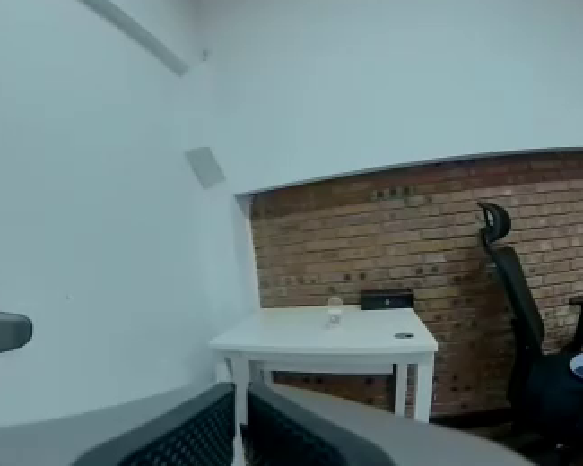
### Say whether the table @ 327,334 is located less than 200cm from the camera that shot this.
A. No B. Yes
B

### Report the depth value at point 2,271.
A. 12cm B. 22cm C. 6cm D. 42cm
D

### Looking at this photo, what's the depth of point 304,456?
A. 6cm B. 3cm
A

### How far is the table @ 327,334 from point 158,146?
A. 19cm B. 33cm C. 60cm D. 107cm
D

